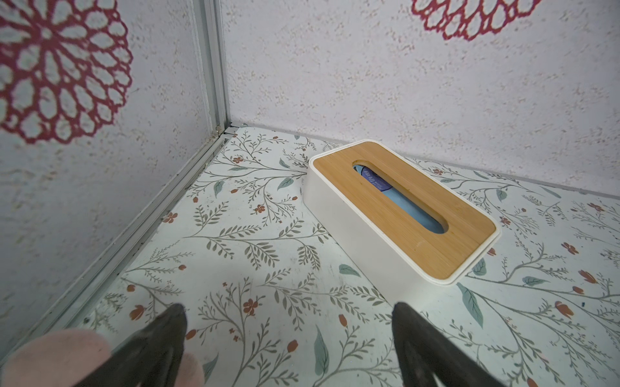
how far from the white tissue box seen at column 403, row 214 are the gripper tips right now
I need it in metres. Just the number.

0.147

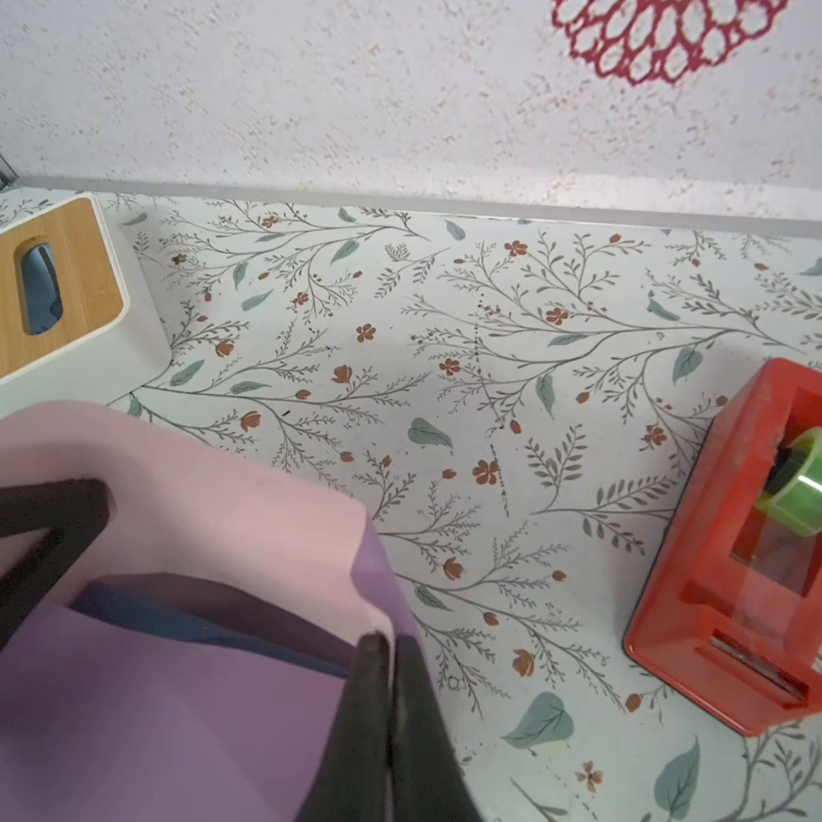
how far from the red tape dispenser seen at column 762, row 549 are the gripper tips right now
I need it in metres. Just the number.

0.186

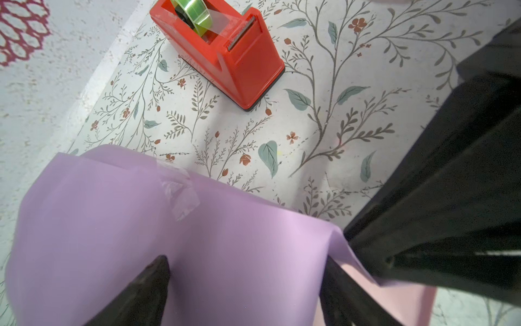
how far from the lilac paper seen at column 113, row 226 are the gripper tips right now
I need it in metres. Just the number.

0.080

